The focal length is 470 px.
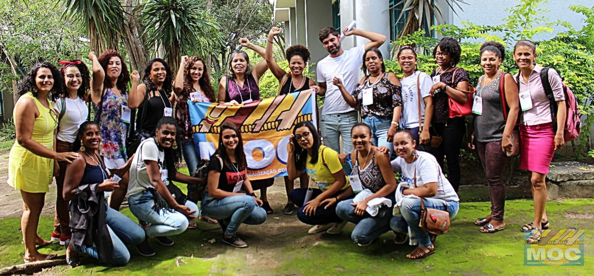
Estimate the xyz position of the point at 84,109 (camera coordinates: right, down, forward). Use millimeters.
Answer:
(-1820, -243, 3980)

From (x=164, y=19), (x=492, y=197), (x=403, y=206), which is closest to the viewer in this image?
(x=403, y=206)

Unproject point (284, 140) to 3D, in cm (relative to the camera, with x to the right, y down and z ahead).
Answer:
(-13, 2, 505)

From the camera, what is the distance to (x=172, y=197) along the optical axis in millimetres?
3852

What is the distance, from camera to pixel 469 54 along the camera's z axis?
561cm

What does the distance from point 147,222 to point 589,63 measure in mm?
5414

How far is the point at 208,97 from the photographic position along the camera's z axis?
16.1ft

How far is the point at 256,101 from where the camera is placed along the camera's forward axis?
16.5 feet

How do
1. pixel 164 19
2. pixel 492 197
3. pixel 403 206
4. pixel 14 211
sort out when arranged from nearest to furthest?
pixel 403 206 → pixel 492 197 → pixel 14 211 → pixel 164 19

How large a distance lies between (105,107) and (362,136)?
2.35 meters

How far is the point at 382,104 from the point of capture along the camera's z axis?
172 inches

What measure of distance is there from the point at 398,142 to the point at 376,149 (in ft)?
0.79

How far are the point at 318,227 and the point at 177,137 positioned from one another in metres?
1.51

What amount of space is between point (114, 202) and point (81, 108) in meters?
0.89

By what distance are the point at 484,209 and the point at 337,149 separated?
1.67 meters

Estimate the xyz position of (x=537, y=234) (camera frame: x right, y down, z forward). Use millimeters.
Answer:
(2037, 816, 3951)

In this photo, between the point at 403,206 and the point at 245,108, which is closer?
the point at 403,206

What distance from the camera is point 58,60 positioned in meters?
13.1

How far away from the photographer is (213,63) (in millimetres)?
18281

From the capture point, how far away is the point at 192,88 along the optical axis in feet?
15.9

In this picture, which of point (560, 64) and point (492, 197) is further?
point (560, 64)

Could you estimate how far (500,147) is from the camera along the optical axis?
13.4 feet

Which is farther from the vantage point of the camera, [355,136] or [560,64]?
[560,64]
